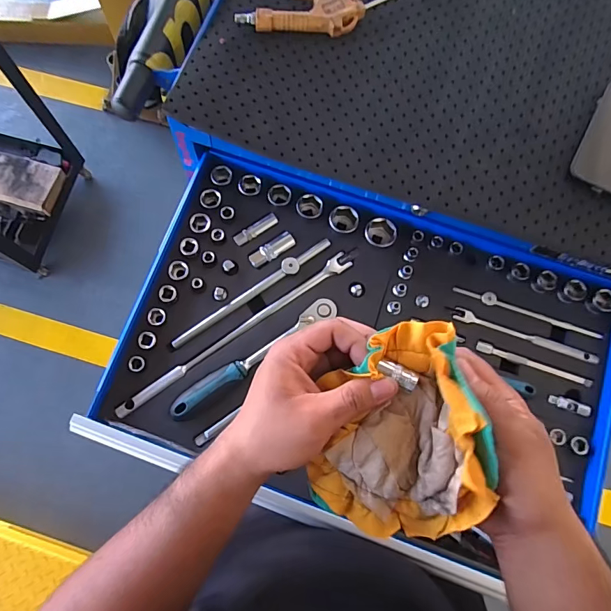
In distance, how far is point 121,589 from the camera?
10.84 inches

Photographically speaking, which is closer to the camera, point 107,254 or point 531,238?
point 531,238

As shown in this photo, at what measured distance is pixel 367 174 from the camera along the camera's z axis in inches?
20.00

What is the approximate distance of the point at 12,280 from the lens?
4.760 feet

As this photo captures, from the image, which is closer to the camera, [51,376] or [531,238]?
[531,238]

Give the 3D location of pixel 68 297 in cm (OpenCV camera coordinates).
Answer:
(-91.5, -3.0, 150.5)

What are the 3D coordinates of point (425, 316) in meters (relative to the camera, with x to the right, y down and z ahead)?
(0.153, 0.015, 0.553)

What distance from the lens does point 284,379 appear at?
0.282m

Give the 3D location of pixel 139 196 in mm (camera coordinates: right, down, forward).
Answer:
(-699, -456, 1683)

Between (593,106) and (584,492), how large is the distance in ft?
1.529

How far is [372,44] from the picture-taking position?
56.4 centimetres

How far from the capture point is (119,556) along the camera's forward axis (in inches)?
11.46

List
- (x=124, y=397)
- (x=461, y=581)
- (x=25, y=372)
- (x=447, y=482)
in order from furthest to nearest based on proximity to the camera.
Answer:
(x=25, y=372)
(x=124, y=397)
(x=461, y=581)
(x=447, y=482)

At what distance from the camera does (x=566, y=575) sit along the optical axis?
0.269 meters

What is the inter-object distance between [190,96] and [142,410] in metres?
0.393

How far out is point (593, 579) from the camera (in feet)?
0.884

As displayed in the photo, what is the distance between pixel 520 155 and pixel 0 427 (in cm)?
170.4

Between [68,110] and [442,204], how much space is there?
1.710 m

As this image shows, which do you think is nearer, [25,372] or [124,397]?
[124,397]

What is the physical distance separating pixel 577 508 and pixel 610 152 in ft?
1.373

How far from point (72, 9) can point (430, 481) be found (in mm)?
2289

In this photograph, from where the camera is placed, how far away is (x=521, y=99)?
21.85 inches

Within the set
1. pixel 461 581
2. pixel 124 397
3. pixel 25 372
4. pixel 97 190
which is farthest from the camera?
pixel 97 190
